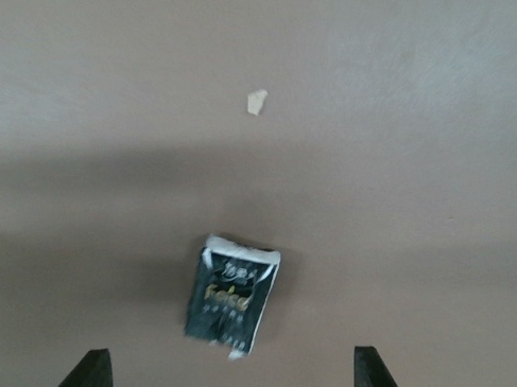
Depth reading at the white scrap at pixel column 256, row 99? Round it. Its depth is about 28 cm.
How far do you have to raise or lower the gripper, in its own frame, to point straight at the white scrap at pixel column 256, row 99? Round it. 12 cm up in the tool frame.
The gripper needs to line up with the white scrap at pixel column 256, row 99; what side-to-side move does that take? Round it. That's 1 cm to the right.
